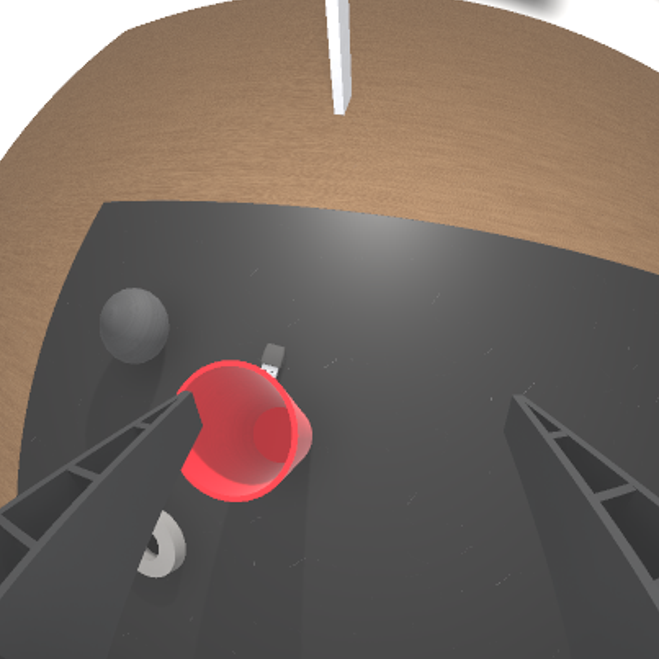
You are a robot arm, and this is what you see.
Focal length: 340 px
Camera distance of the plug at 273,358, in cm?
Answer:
27.2
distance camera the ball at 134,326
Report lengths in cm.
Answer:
24.2
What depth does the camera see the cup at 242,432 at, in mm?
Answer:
242
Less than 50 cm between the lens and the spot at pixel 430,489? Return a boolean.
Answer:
True
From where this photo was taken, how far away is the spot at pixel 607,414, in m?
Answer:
0.227
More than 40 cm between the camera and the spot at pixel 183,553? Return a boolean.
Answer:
False
